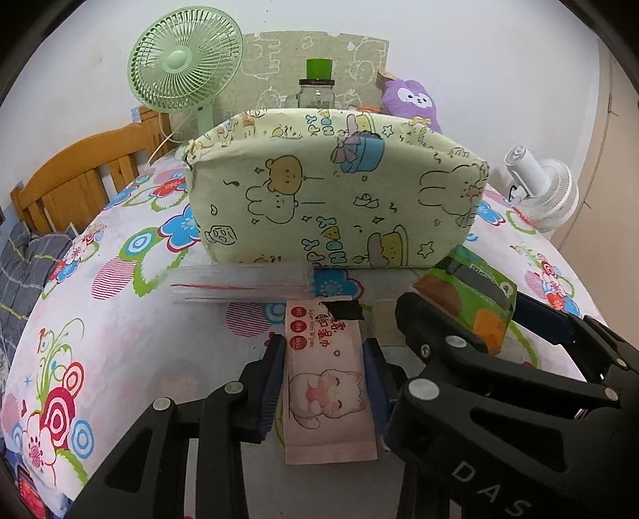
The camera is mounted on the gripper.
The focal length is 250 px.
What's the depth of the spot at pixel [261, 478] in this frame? About 8.7cm from the camera.
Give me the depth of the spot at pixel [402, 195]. About 13.8cm.
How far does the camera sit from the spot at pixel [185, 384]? I'd say 11.8cm.
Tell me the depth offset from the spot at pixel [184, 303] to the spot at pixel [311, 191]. About -2.6cm.
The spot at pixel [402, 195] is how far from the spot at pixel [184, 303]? ~16.5cm
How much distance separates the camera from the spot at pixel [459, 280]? The spot at pixel [459, 280] sits about 11.2cm away.
